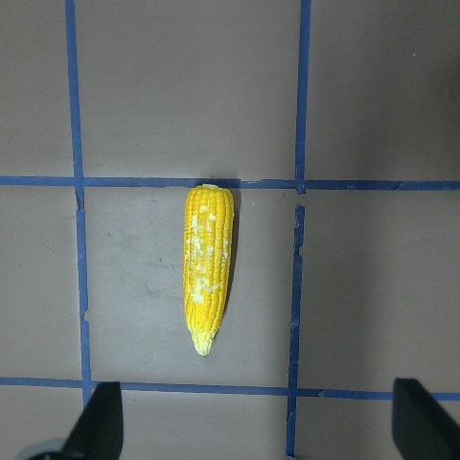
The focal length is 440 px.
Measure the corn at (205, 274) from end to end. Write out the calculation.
Actual size ≈ 18.6 cm
Edge pixels: (201, 355), (211, 185)
Apparent size = √((211 - 201)² + (355 - 185)²) = 170 px
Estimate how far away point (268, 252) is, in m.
0.488
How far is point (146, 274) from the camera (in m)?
0.500
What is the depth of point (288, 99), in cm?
45.8
